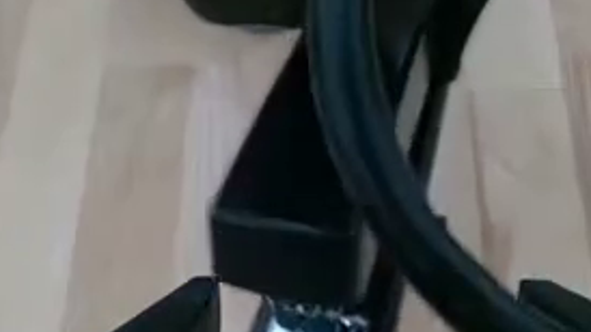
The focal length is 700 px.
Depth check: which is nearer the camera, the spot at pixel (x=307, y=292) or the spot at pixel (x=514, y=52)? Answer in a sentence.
The spot at pixel (x=307, y=292) is closer to the camera.
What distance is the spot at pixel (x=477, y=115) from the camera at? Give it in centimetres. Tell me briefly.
Looks like 34.3 cm.
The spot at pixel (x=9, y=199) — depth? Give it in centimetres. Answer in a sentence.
It's 33.8 cm away.
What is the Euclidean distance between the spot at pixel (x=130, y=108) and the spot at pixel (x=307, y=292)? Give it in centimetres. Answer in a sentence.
I get 22.9 cm.
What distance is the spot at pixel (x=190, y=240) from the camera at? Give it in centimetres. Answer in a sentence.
I'd estimate 32.3 cm.
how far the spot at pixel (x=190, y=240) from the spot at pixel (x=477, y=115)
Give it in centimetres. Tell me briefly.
approx 15.1 cm
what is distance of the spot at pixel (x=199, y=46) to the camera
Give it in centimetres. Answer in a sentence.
The spot at pixel (x=199, y=46) sits about 37.2 cm away.
